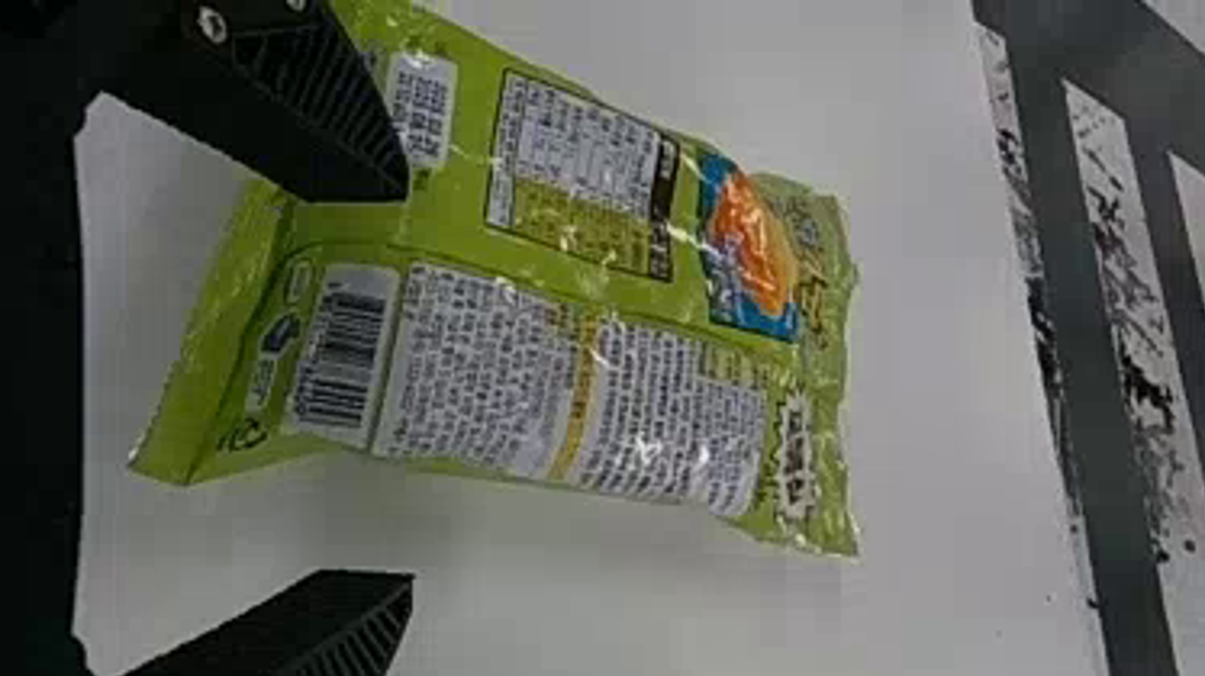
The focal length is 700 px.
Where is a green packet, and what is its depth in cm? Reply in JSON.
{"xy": [559, 326], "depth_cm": 20.9}
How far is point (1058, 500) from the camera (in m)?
0.416
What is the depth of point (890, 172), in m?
0.416
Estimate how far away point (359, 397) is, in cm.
18.2
